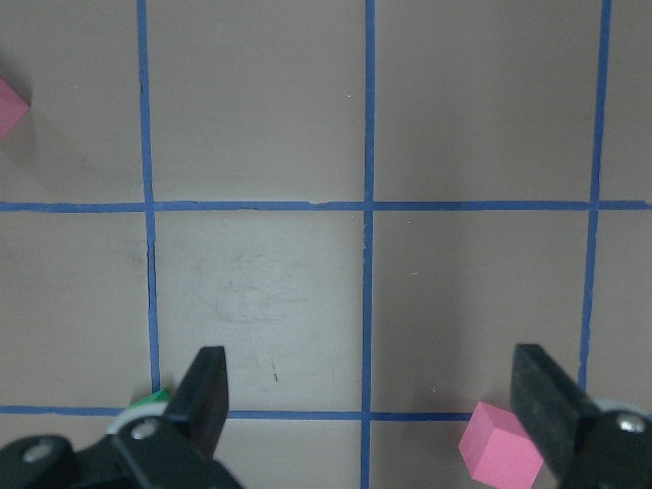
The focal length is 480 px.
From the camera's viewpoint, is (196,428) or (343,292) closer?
(196,428)

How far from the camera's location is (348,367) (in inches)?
20.85

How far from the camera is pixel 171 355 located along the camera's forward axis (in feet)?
1.749

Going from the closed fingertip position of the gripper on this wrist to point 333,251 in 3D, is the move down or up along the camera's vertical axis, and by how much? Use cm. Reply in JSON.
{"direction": "up", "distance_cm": 3.0}

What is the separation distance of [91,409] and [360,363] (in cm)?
31.2

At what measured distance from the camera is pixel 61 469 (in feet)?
0.298

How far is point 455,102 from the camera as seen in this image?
19.50 inches

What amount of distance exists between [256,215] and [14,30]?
31.9 centimetres

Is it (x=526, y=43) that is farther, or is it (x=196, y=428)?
(x=526, y=43)

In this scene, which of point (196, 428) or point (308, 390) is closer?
point (196, 428)

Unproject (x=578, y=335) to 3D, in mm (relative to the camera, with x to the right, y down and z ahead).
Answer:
(266, 102, 520)

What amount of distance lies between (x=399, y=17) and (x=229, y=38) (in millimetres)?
177

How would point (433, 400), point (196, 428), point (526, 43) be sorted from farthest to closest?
point (433, 400), point (526, 43), point (196, 428)

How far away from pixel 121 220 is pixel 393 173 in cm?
29.8

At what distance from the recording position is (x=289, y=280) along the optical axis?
521mm

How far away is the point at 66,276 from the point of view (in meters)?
0.526

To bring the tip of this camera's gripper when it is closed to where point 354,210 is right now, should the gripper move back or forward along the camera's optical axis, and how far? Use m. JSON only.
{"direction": "forward", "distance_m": 0.351}

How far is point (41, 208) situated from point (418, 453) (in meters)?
0.499

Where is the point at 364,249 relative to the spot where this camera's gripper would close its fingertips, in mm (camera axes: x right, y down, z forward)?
(21, -32, 356)

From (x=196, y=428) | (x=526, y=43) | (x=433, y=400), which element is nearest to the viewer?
(x=196, y=428)

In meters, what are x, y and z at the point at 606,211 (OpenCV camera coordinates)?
(0.289, -0.033, 0.504)

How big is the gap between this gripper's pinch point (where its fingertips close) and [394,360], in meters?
0.383

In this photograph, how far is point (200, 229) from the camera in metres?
0.517

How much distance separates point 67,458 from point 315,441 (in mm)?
483

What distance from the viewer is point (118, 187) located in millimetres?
514

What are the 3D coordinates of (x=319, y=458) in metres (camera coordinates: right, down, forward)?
(-0.017, 0.246, 0.542)

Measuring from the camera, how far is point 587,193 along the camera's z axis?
503mm
